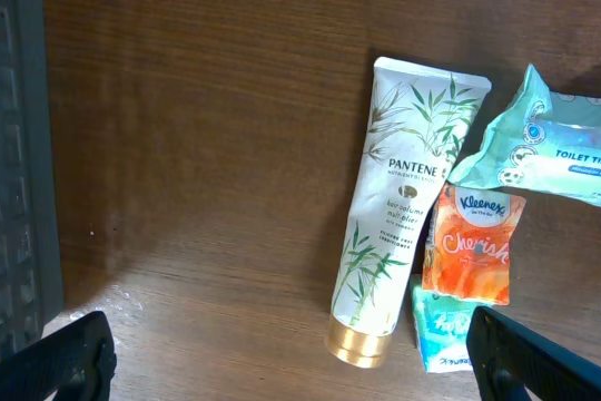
To get the orange tissue pack to the thin green packet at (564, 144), which way does it have to go in the frame: down or up?
A) down B) up
Answer: B) up
To bring the Pantene tube to the thin green packet, should the robot move it toward the left or the right side of the image?
A) left B) right
Answer: B) right
Along the image's horizontal axis, which side of the jaws does the orange tissue pack fall on?
A) left B) right
Answer: B) right
With the orange tissue pack as the fixed target, is the Pantene tube moved down or up in the image?
A) up B) down
Answer: B) down
